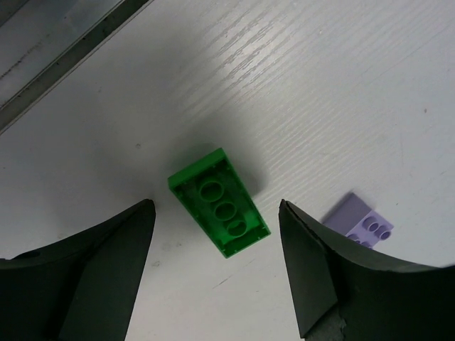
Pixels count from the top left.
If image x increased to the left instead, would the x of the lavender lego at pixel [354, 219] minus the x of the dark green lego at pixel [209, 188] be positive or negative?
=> negative
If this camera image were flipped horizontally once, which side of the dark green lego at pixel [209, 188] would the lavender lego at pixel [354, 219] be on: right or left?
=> left
